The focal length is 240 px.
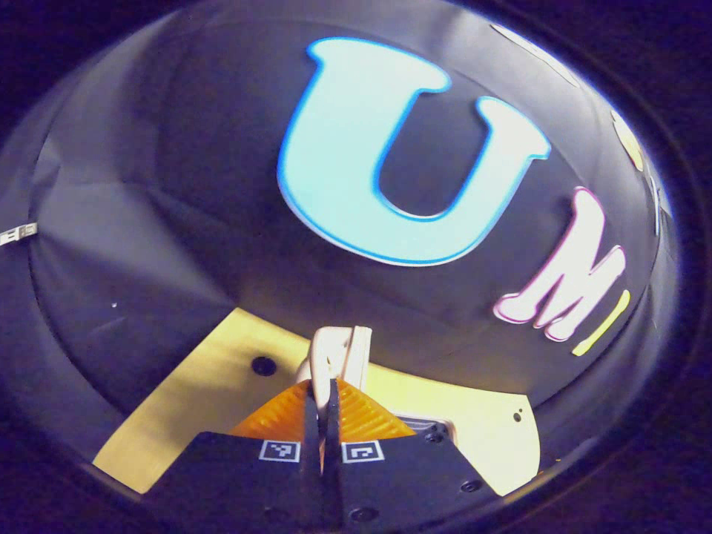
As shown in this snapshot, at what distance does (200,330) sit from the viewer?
47.5cm

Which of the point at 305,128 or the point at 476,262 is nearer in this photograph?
the point at 305,128

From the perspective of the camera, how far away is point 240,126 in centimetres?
23.1

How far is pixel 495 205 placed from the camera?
0.26 meters

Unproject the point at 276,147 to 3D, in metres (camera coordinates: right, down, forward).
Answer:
(-0.093, -0.170, 0.249)

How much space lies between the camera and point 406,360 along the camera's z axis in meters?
0.52

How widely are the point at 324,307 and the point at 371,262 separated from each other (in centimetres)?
15.2

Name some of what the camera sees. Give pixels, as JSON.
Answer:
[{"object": "lid handle", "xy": [336, 355]}]

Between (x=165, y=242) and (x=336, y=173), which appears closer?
(x=336, y=173)

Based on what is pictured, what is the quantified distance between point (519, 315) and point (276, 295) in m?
0.48

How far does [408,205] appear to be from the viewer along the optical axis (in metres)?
0.28

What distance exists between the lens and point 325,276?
37.8 centimetres

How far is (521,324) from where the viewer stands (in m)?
0.39

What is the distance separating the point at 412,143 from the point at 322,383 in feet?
0.90

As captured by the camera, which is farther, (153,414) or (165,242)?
(165,242)

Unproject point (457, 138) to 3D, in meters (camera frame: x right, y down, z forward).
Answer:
(0.124, -0.169, 0.222)

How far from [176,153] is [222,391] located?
491 millimetres

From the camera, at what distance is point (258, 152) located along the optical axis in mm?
255
